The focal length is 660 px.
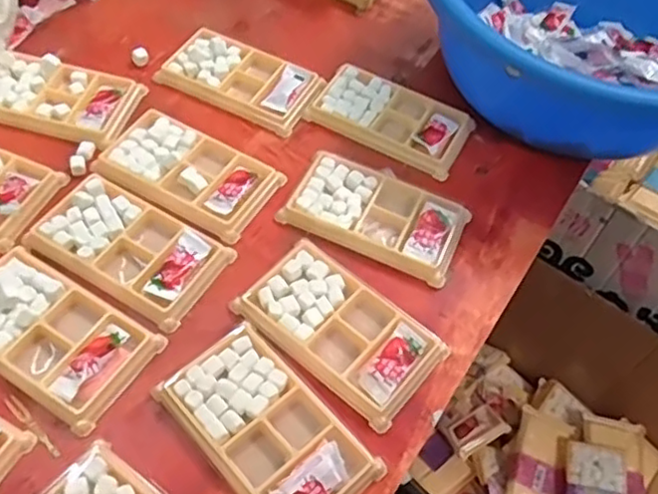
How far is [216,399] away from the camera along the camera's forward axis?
1.394 feet

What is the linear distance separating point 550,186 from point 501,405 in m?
0.428

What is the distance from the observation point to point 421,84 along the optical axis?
0.621 meters

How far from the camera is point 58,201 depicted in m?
0.514

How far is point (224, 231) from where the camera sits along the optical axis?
506 millimetres

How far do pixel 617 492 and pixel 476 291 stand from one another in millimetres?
451

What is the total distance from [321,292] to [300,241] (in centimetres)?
4.8

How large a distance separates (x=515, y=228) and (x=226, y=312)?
242 mm

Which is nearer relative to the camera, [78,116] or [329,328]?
[329,328]

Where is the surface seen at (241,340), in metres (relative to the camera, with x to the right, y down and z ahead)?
(-0.060, 0.064, 0.450)

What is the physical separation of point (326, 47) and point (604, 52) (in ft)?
0.893

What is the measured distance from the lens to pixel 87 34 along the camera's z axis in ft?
2.063

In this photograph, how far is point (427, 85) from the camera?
62.0 cm

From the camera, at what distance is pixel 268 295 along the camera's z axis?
0.472 m

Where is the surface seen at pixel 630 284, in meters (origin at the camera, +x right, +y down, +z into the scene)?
(0.353, 0.044, 0.773)

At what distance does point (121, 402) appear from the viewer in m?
0.429

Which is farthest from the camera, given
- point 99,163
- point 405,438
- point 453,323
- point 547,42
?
point 547,42

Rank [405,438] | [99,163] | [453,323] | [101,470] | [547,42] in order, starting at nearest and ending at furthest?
[101,470], [405,438], [453,323], [99,163], [547,42]

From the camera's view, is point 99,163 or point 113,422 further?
point 99,163

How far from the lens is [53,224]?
490 mm

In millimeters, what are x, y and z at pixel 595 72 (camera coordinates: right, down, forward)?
(259, -170, 641)

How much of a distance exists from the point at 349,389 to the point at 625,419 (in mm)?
583
